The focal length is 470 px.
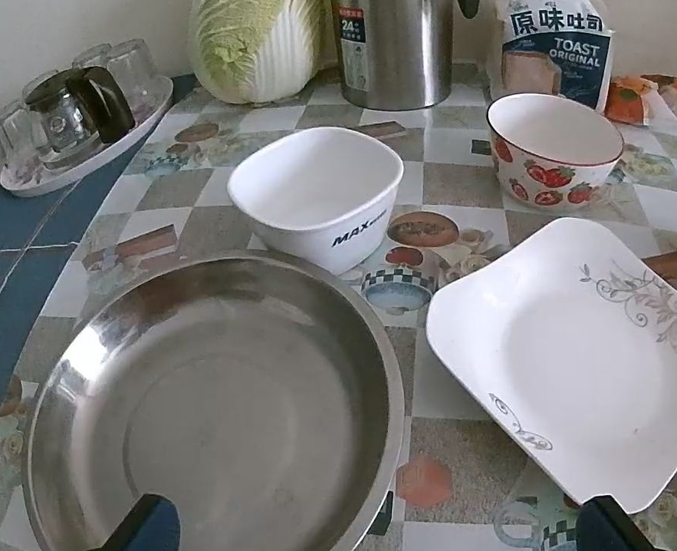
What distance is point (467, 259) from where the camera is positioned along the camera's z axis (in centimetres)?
32.9

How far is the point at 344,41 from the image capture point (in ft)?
1.508

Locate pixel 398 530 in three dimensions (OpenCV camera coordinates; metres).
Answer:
(0.029, 0.127, 0.209)

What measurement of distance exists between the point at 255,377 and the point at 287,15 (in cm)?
36.7

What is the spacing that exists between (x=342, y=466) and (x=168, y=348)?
15.0cm

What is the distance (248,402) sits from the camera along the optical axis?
0.892ft

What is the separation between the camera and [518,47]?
426mm

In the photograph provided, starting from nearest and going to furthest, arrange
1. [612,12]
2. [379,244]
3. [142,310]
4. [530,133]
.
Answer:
[142,310]
[379,244]
[530,133]
[612,12]

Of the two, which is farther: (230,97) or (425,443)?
(230,97)

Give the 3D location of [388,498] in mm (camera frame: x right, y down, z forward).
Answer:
(25, 114, 222)

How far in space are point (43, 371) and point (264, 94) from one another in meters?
0.362

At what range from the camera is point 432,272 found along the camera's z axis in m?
0.325

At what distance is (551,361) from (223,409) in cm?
20.2

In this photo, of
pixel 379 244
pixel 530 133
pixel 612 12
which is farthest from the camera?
pixel 612 12

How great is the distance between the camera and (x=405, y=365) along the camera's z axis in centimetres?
27.7

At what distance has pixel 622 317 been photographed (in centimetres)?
27.3

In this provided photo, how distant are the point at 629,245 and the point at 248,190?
0.295m

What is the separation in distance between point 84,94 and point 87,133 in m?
0.053

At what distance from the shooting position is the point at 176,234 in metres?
0.388

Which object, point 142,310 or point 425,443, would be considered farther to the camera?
point 142,310

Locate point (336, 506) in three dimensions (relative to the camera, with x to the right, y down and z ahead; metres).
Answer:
(-0.002, 0.117, 0.219)

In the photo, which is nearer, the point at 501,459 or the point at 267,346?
the point at 501,459

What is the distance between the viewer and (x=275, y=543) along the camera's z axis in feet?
0.694
